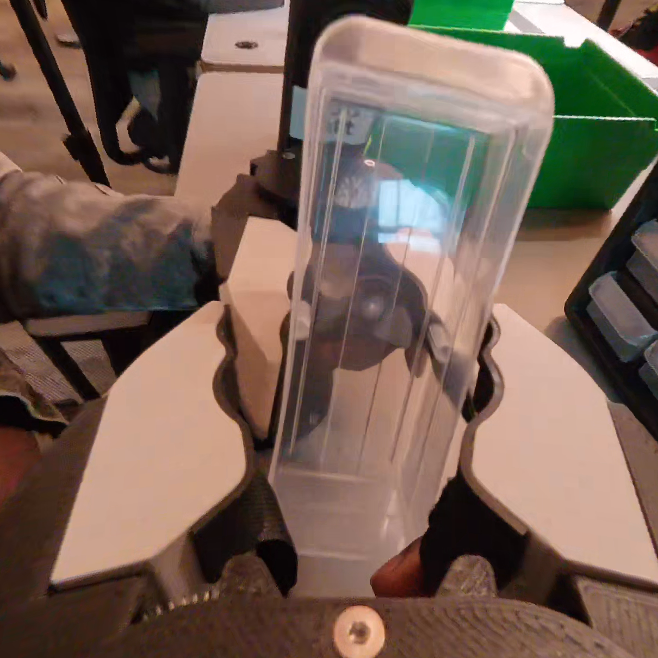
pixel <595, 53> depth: 49.1 cm.
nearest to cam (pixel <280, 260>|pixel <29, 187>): Pixel <280, 260>.
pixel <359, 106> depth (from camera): 9.6 cm.
